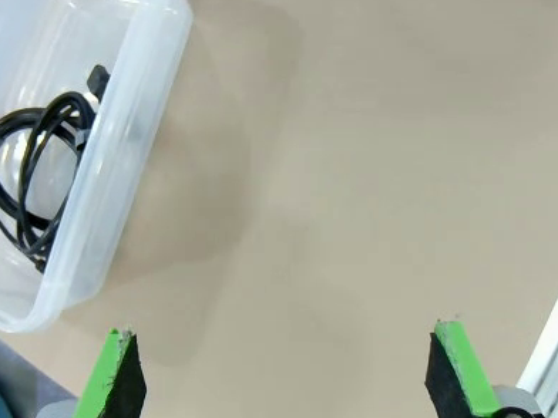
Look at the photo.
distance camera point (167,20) Approximately 0.390 m
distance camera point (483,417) Approximately 0.097 m
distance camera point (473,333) Approximately 0.389 m
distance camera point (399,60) Approximately 0.415 m
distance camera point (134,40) Approximately 0.346 m
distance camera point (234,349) Approximately 0.431 m
